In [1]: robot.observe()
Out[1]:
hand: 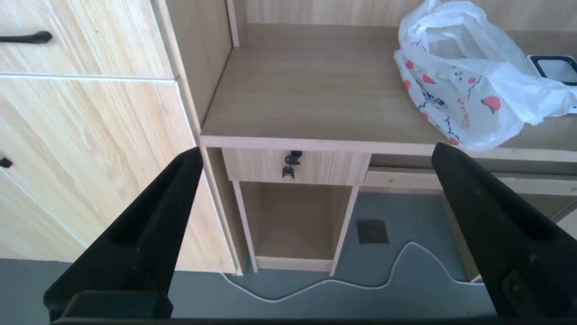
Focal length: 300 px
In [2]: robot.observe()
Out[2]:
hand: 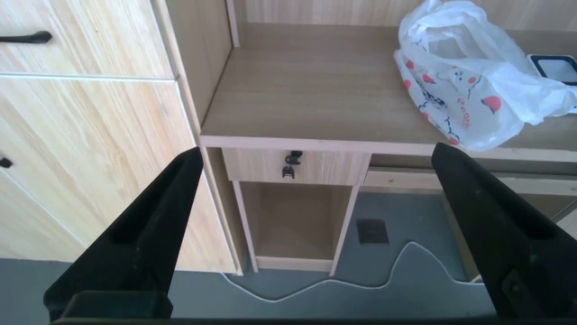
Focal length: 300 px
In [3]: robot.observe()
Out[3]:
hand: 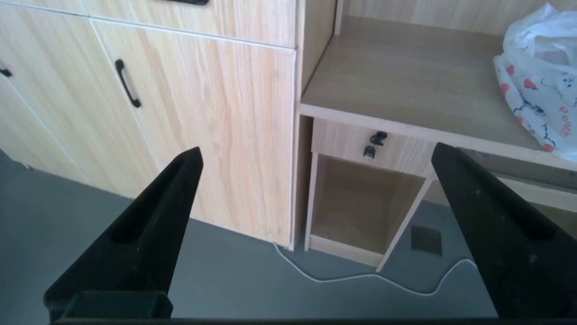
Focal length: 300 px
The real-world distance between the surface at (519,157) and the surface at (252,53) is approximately 0.54 m.
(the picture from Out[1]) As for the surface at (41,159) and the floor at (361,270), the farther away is the floor at (361,270).
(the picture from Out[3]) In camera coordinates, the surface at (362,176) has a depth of 1.20 m.
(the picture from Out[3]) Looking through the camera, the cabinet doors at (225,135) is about 0.74 m away.
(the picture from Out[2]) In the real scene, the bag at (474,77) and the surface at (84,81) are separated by 0.62 m, point to point.
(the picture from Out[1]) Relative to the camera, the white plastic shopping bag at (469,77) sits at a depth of 0.49 m.
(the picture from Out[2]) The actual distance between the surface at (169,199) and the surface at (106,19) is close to 0.41 m.
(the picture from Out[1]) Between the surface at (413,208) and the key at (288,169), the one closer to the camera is the key at (288,169).
